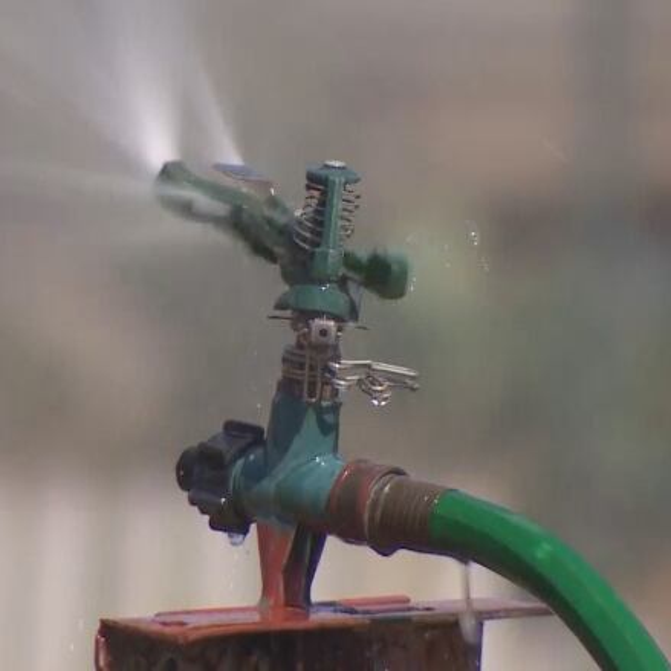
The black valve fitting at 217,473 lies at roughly 104.8 cm from the camera.
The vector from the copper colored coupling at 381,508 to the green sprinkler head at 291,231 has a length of 13.1 cm.
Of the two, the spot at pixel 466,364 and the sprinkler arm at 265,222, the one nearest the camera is the sprinkler arm at 265,222.
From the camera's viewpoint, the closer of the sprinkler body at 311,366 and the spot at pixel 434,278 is the sprinkler body at 311,366.
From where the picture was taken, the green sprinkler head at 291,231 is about 103.5 cm away.
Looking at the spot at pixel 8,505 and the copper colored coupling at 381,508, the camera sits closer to the copper colored coupling at 381,508.
